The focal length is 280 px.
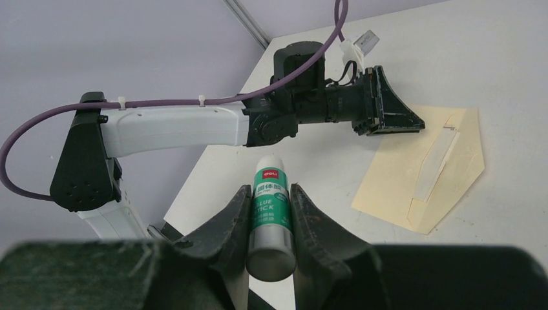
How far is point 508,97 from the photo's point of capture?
414mm

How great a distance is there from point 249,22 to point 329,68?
39.3 centimetres

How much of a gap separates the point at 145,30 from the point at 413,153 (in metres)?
0.73

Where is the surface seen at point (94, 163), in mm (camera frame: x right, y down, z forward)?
(-204, 8, 316)

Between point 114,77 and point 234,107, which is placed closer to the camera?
point 234,107

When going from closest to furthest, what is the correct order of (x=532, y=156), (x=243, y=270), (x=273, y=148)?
(x=243, y=270)
(x=532, y=156)
(x=273, y=148)

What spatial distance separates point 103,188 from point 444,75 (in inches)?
22.63

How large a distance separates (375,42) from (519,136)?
246 millimetres

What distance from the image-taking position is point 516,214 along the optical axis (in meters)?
0.34

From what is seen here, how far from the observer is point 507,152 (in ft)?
1.24

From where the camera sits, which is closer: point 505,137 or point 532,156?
point 532,156

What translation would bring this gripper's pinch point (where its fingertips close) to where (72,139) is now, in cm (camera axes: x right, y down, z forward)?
(-21.4, -3.6, 14.7)

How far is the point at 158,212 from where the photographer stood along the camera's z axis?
0.85 metres

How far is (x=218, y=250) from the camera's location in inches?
2.58

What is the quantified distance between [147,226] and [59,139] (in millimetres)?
333

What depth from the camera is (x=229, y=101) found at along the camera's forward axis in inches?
15.53

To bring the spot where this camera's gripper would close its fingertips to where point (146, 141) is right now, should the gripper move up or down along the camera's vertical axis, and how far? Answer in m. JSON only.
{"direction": "up", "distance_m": 0.036}

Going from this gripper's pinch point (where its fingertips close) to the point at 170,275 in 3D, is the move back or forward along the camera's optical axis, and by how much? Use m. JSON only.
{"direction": "back", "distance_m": 0.110}

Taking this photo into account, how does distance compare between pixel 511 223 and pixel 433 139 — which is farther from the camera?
pixel 433 139

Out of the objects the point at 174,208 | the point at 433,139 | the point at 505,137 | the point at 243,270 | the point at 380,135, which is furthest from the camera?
the point at 174,208

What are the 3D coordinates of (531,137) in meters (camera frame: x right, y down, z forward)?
(0.354, -0.026, 0.372)

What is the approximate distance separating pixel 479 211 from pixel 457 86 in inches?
8.87

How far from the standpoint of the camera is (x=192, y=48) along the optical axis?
2.752 ft

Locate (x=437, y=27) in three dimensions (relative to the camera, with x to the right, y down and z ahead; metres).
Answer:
(0.339, -0.264, 0.560)

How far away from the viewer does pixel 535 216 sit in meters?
0.33

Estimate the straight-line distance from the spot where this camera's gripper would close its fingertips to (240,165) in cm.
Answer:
57.9

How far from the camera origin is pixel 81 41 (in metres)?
0.65
